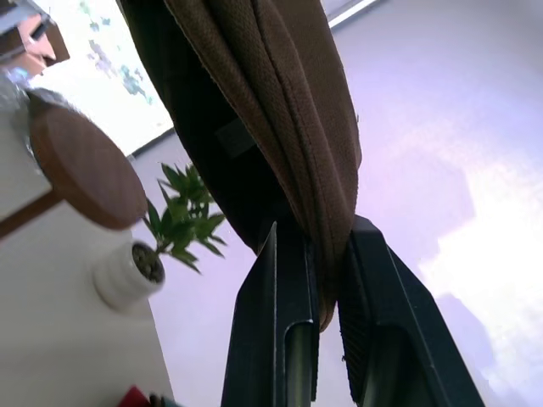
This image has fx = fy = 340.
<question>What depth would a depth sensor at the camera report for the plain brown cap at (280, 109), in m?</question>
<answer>0.065 metres.</answer>
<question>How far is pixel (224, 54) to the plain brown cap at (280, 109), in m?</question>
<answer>0.016 metres.</answer>
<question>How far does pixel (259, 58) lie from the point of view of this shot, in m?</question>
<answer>0.065 metres.</answer>
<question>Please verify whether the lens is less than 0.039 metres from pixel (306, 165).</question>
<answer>No.</answer>
